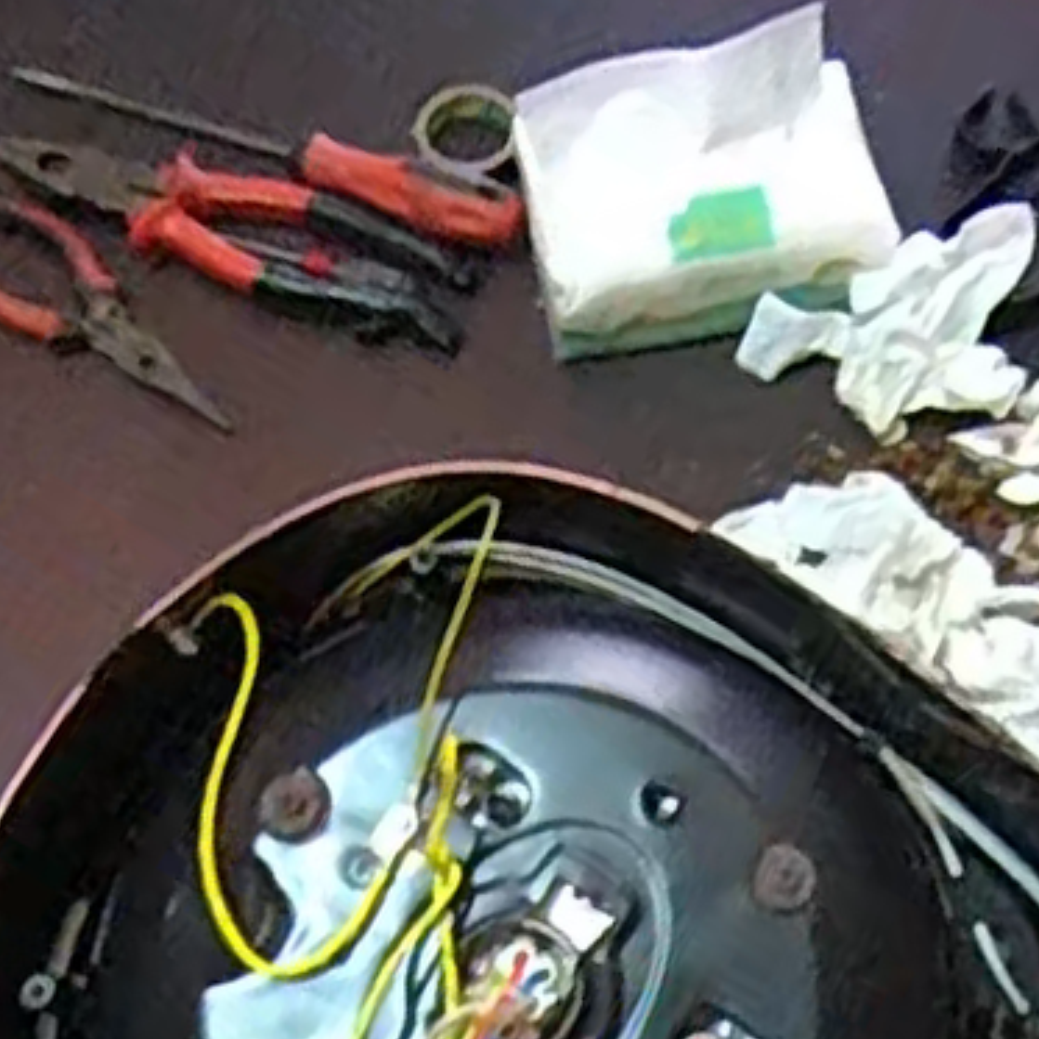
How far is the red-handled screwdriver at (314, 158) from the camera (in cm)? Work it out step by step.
Edges: (16, 67), (519, 233)
Real span across the line of sight ≈ 22.9 cm
Apparent span = sqrt((519 - 16)^2 + (233 - 67)^2) = 530 px
Focal length ≈ 1620 px
Distance = focal length * real span / apparent span = 1620 * 22.9 / 530 = 70.0 cm
